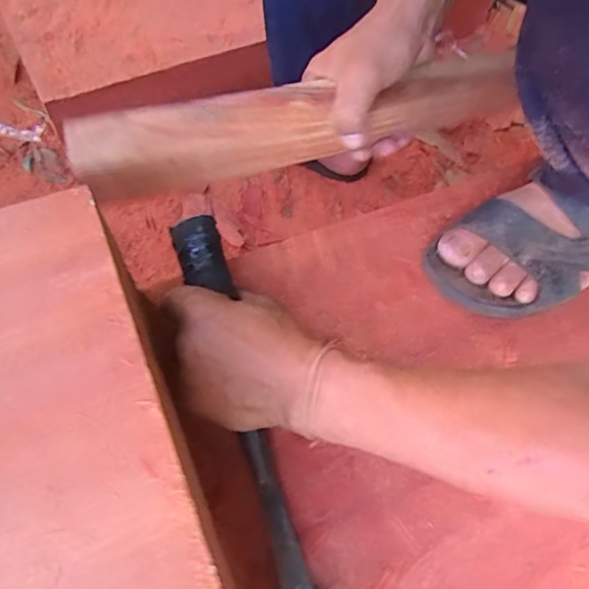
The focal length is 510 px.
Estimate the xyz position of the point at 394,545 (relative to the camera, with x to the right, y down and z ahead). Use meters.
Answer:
(0.067, 0.170, 0.346)

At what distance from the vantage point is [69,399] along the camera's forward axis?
24.5 centimetres

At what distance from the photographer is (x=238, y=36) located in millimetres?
737

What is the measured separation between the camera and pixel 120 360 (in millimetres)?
254

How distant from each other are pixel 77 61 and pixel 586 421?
28.89 inches

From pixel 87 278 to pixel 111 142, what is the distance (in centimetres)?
13.7

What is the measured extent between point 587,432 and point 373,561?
0.183m

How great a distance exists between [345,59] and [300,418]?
0.842ft

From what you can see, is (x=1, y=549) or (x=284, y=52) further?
(x=284, y=52)

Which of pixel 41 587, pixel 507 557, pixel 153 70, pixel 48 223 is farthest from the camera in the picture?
pixel 153 70

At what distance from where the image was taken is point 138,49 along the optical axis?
698mm

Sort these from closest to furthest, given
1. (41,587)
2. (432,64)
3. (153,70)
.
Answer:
1. (41,587)
2. (432,64)
3. (153,70)

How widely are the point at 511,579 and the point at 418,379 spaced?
182mm

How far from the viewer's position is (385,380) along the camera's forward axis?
0.916ft

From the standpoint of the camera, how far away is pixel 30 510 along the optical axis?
0.731 ft

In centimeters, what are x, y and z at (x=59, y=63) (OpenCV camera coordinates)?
(-31.9, -31.3, 69.3)

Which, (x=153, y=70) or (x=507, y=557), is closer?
(x=507, y=557)

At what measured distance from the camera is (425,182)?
0.801 metres

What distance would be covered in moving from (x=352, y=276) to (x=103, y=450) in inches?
10.16

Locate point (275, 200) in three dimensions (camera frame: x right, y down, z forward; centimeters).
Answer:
(-2.9, -14.2, 77.1)

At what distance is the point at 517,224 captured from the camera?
0.416 m

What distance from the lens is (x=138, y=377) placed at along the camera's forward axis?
0.251 m

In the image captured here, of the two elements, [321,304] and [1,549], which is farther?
[321,304]
